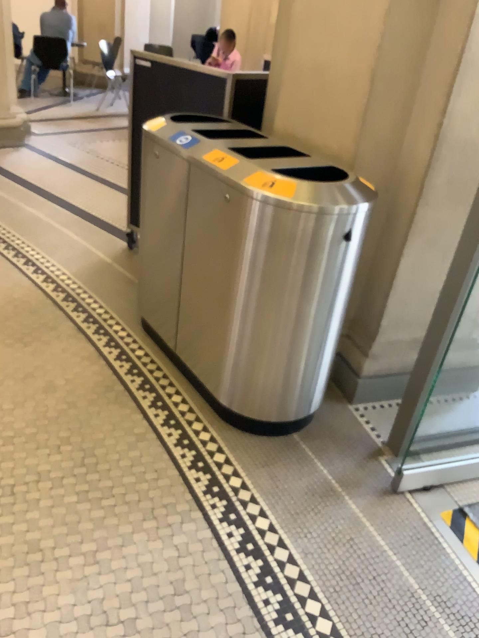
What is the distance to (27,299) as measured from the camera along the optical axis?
9.37 feet

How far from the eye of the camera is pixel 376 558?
1745 millimetres

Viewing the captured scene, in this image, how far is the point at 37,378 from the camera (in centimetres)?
231

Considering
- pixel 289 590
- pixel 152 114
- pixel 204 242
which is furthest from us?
pixel 152 114

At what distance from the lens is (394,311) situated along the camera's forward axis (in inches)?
91.6

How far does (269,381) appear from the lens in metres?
2.02

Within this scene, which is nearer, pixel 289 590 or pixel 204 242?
pixel 289 590

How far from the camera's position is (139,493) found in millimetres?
1856

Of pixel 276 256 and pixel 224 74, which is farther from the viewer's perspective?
pixel 224 74

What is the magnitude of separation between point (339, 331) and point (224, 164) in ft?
3.36

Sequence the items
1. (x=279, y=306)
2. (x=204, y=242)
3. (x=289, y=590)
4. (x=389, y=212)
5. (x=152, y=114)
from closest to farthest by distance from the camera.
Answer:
(x=289, y=590)
(x=279, y=306)
(x=204, y=242)
(x=389, y=212)
(x=152, y=114)

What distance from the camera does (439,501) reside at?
2006 mm

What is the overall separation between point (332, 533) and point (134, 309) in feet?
5.23

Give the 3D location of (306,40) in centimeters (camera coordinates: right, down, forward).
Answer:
(27, -114, 221)

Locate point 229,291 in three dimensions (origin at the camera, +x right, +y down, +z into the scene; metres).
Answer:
(-0.04, -0.09, 1.92)

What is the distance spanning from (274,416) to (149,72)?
1.96 metres

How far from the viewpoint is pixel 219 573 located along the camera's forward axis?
163 centimetres

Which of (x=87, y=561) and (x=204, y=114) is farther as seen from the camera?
(x=204, y=114)

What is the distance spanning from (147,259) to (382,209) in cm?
103

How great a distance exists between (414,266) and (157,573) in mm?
1521

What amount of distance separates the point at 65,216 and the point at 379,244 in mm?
2481

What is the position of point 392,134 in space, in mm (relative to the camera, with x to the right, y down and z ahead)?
(589, -712, 2096)

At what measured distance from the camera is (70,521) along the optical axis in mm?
1729
